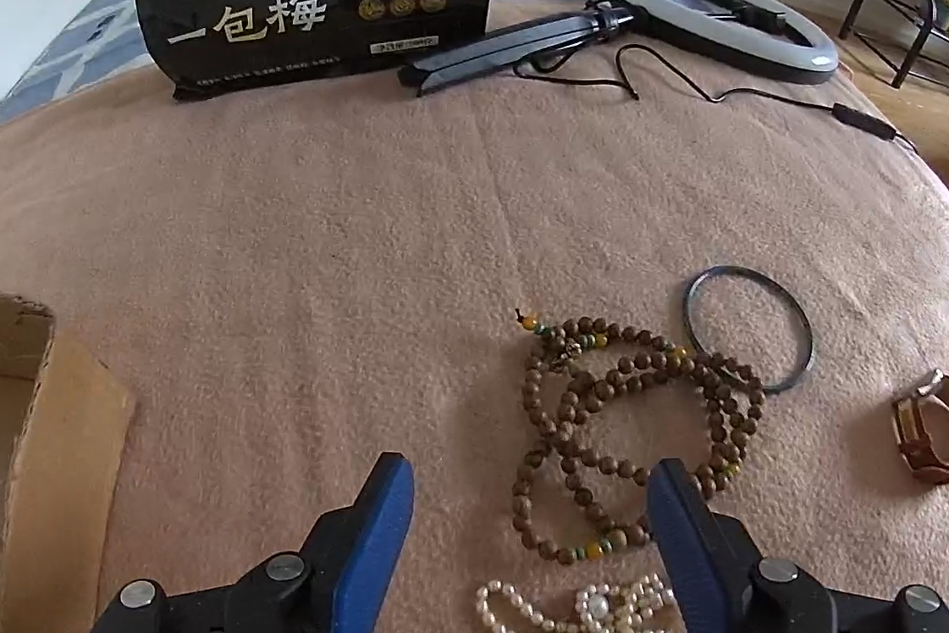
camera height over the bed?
Around 18 cm
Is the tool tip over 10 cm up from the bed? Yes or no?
No
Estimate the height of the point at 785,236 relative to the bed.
Around 0 cm
